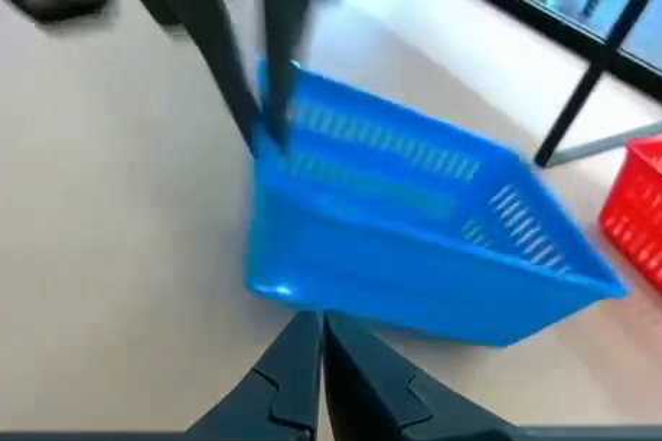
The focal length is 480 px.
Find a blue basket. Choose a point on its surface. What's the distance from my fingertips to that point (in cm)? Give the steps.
Where the fingertips would meet: at (334, 342), depth ≈ 10.9 cm
Blue basket: at (427, 265), depth ≈ 16.9 cm
Ahead = object depth - fingertip depth = 16.9 - 10.9 = 6.0 cm
Right of the fingertips ≈ 3.9 cm
Down from the fingertips ≈ -1.7 cm
Total distance = √(ahead² + right² + down²) = √(6.0² + 3.9² + (-1.7)²) = 7.4 cm
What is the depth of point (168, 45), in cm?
39.6
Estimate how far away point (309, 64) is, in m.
0.403
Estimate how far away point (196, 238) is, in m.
0.251
